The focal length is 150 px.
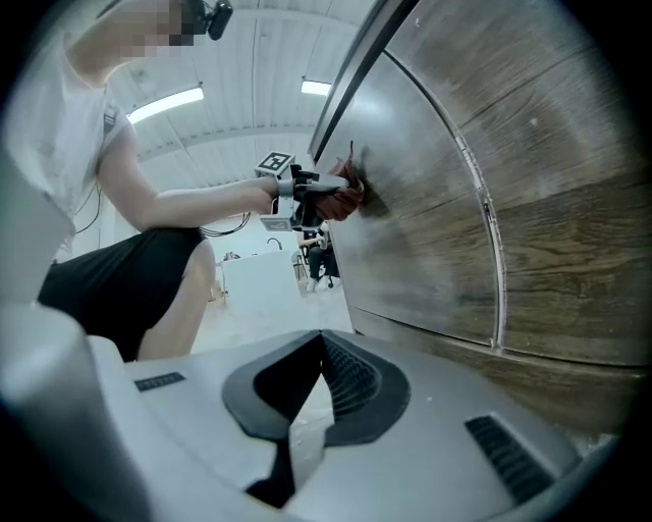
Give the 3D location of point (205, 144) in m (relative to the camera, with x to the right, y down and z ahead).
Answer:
(-2.015, -1.925, 1.857)

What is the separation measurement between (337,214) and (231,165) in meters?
3.891

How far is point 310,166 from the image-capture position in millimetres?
3820

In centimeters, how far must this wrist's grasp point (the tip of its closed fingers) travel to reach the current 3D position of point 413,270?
19.1

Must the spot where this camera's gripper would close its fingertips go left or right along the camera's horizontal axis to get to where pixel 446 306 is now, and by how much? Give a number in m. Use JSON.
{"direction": "right", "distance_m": 0.176}

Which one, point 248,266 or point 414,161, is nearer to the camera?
point 414,161

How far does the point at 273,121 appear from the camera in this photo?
2112 mm

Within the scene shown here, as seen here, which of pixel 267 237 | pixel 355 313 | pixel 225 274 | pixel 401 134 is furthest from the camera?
pixel 267 237

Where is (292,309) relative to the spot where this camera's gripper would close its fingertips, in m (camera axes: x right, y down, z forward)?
(-0.282, 0.425, 1.259)

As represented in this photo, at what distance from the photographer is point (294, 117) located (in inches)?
84.77

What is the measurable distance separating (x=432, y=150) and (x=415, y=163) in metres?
0.031

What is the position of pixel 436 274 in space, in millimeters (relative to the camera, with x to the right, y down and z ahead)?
(156, 24, 185)

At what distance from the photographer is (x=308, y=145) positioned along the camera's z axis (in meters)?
2.961

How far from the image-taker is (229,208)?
0.860 feet

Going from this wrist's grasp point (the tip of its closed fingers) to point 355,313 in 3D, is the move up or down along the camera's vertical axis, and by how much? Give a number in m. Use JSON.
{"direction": "down", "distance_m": 0.111}

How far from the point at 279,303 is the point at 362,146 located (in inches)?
62.97

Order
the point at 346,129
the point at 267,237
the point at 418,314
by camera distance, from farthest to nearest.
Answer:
the point at 267,237 → the point at 346,129 → the point at 418,314

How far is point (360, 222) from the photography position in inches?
12.89

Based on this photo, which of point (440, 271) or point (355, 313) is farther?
point (355, 313)

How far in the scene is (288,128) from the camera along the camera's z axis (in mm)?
2308

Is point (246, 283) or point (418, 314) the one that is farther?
point (246, 283)

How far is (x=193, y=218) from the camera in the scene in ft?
0.825

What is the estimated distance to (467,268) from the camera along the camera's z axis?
0.469 ft

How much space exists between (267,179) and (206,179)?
13.906ft

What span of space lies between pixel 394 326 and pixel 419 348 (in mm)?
66

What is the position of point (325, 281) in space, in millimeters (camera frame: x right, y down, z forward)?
(16, 301, 1896)

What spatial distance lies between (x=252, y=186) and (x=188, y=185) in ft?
14.586
